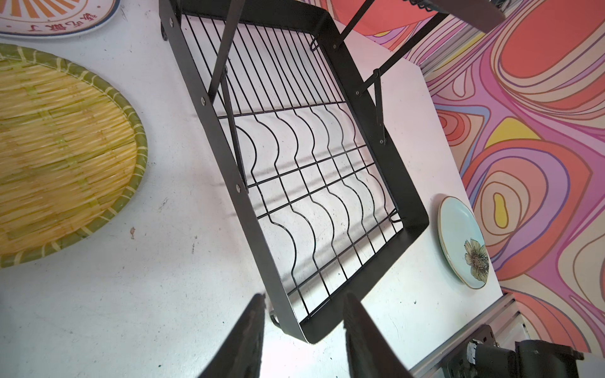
**How deep is the dish rack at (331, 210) relative to the fingertips, in the gripper's pointing direction?**
about 22 cm

**By how much, and which way, is the dish rack off to the side of the gripper?**
4 cm to the right

